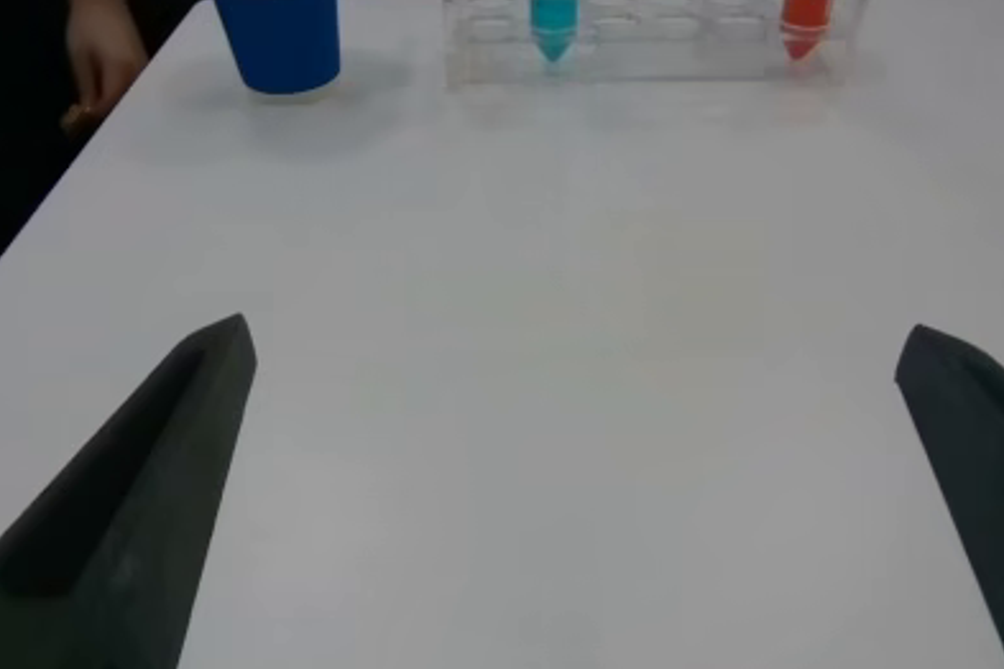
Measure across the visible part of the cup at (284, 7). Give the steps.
Physical span ≈ 6.3 cm
Edge pixels: (219, 11), (336, 5)
Apparent span = √((336 − 219)² + (11 − 5)²) = 117 px
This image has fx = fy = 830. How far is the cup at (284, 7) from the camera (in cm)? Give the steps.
Depth = focal length × physical span / apparent span = 830 × 6.3 / 117 = 44.7 cm
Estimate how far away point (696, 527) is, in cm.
26.7
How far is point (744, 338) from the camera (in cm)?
33.2
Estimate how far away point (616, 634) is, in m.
0.241
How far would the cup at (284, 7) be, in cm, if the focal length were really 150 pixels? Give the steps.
Depth = focal length × physical span / apparent span = 150 × 6.3 / 117 = 8.1 cm
